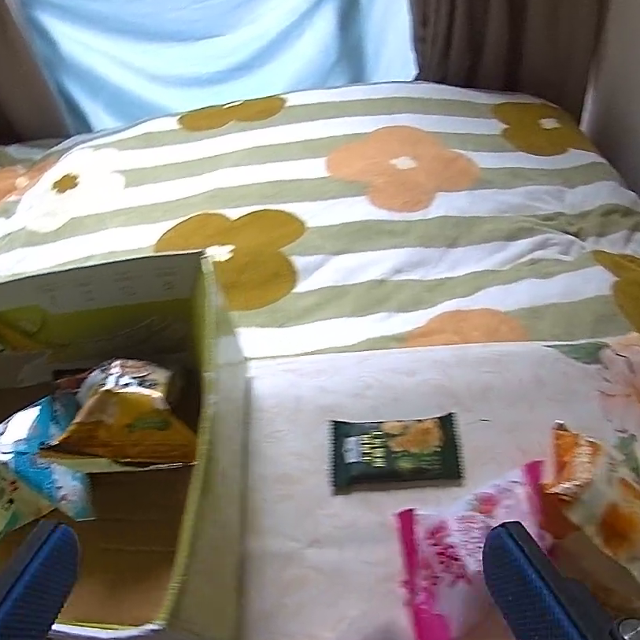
Which side edge of the frame is the box at x=213, y=482 closest to: right or left?
=> left
I want a half-size crop that excludes the pink packet at x=450, y=568. Which half do I discard, right or left?
=> right
Treating the image as a 2D array with row 0 at the bottom, is the pink packet at x=450, y=568 in a higher-numbered row than the dark green packet at x=393, y=453?
=> no
